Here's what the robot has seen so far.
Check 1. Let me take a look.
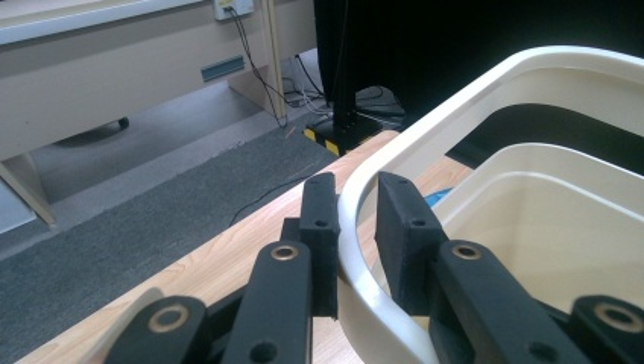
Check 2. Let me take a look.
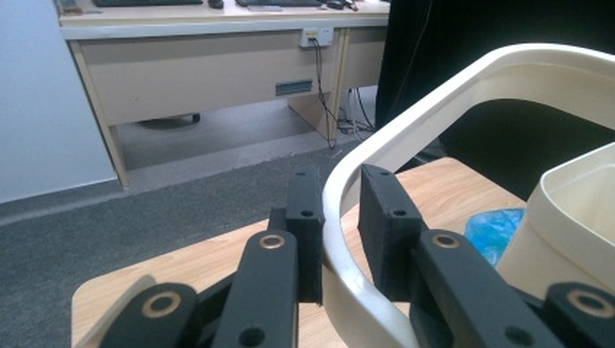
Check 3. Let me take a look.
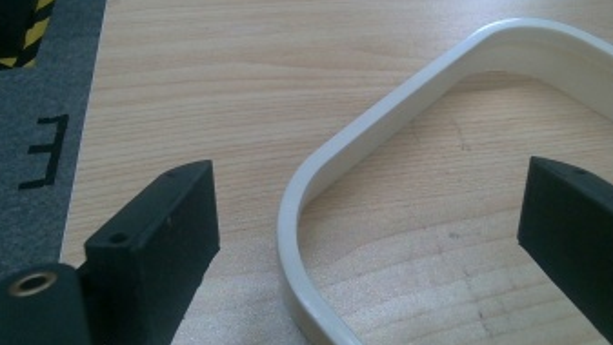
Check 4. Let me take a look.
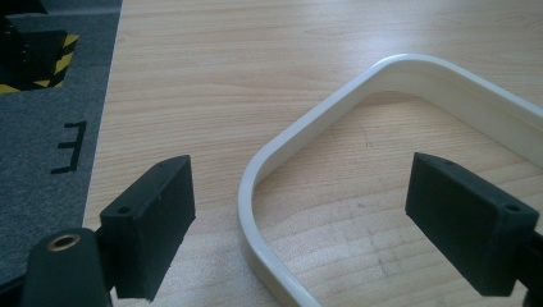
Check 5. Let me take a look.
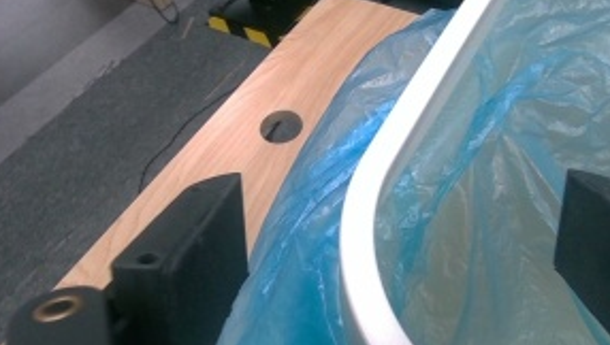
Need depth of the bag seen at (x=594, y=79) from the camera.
That's 0.14 m.

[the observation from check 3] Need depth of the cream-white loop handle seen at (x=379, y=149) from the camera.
Roughly 0.18 m from the viewpoint.

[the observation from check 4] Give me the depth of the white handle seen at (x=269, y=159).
Somewhere near 0.14 m.

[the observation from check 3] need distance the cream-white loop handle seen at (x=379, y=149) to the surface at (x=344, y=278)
Roughly 0.06 m in a straight line.

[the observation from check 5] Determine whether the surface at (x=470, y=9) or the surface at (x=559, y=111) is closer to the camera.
It's the surface at (x=470, y=9).

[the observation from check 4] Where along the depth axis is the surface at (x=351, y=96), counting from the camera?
The depth is 0.17 m.

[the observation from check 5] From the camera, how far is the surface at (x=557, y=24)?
Close to 0.15 m.

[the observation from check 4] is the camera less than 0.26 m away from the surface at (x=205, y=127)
yes

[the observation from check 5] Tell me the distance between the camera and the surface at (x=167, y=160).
I'd estimate 1.30 m.

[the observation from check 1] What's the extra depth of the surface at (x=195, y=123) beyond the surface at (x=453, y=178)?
Looks like 1.19 m.

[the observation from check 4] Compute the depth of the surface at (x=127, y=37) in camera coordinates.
Estimated at 0.23 m.

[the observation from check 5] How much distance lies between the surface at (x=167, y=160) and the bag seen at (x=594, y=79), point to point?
The distance is about 1.25 m.

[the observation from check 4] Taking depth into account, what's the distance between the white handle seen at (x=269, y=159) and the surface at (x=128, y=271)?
roughly 0.08 m

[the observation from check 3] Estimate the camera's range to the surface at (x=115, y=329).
It's about 0.07 m away.

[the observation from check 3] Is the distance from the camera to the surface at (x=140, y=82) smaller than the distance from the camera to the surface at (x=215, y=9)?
yes

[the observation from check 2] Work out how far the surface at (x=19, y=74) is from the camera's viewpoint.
Around 1.04 m.

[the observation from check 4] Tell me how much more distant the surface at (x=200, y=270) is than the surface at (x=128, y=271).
Close to 0.07 m.

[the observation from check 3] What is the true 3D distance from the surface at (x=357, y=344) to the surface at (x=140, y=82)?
Best guess: 0.16 m.

